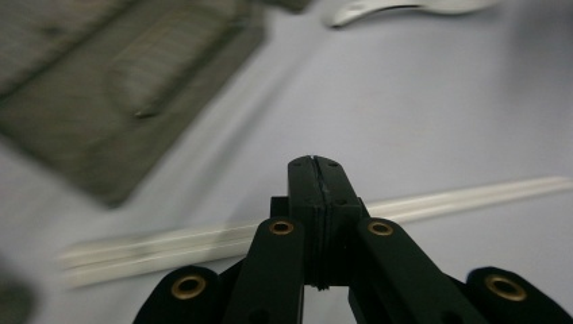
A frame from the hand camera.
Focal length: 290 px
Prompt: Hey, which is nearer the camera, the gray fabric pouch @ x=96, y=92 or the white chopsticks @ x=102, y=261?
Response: The gray fabric pouch.

